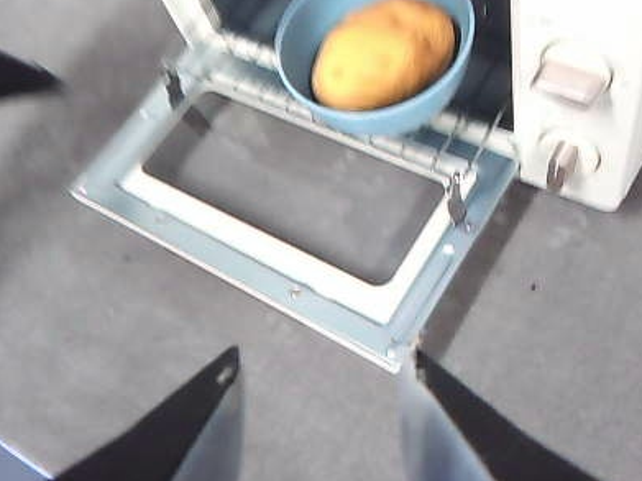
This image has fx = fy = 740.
Give me the difference in range between point <265, 54> and the smooth oval potato @ <386, 51>, the first being farther. Use m. Leave out the unit.
Answer: 0.131
How far away from the viewer does point <585, 206> sit? Use m. Leave out the unit.
Answer: 0.506
Distance from point <434, 82> to point <265, 54>? Use m. Leave out the unit.
Answer: 0.166
What depth does the camera see point <107, 366> at? Use m. Leave out the unit.
Answer: 0.534
